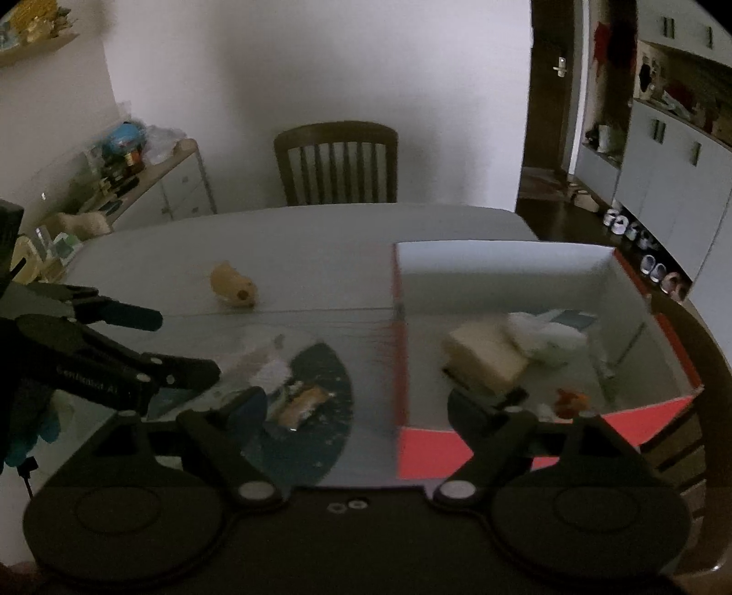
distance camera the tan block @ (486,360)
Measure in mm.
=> 289
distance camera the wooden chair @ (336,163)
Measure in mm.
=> 1186
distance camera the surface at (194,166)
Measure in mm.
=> 1117
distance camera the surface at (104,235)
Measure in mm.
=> 692
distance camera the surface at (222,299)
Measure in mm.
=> 468
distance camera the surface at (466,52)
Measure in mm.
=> 870
